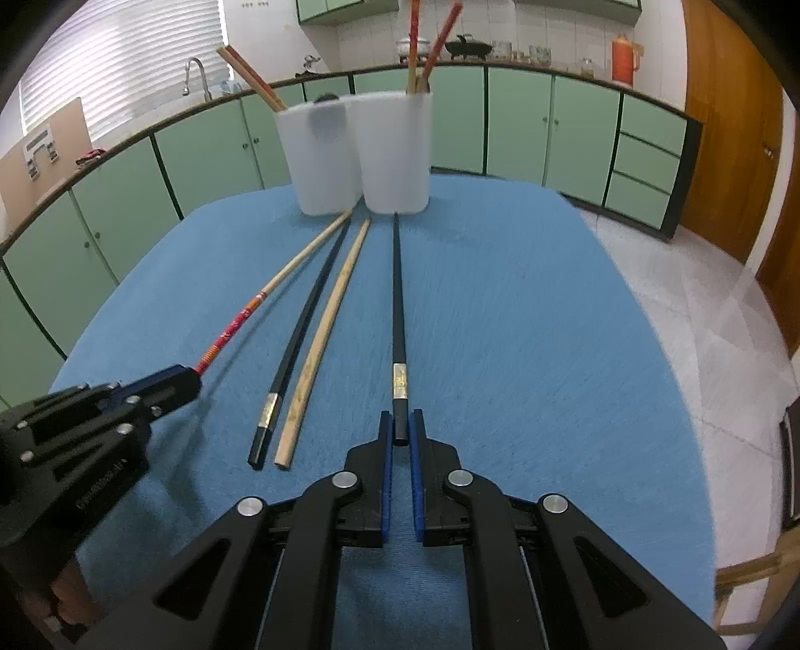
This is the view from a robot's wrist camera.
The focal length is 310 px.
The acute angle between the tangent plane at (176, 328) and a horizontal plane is 0°.
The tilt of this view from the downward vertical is 45°.
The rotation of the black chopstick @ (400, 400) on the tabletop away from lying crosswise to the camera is 89°.
